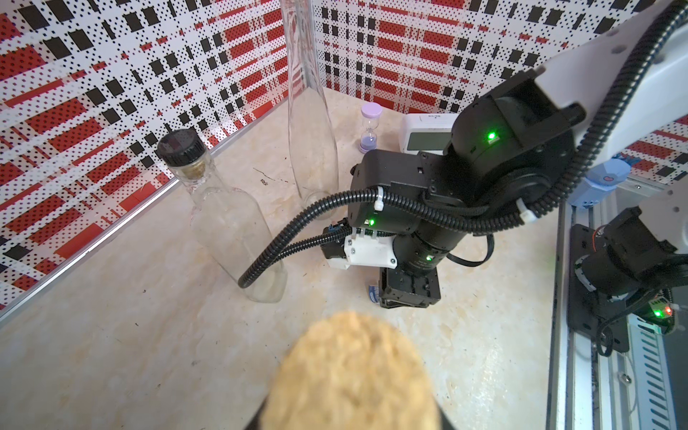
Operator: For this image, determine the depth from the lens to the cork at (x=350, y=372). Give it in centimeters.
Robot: 5 cm.
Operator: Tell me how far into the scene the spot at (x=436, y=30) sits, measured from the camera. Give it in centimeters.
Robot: 54 cm.
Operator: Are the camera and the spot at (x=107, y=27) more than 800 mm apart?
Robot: No.
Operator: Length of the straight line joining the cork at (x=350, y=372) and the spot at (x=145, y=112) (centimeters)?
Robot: 60 cm.
